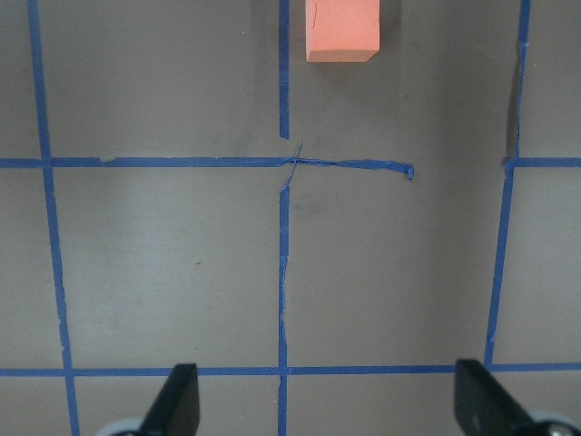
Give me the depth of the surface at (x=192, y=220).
44.6 centimetres
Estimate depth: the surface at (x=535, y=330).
48.1 centimetres
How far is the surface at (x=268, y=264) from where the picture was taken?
45.8 centimetres
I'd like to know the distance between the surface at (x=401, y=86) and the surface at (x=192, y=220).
25.5 centimetres
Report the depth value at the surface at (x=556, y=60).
42.1 centimetres
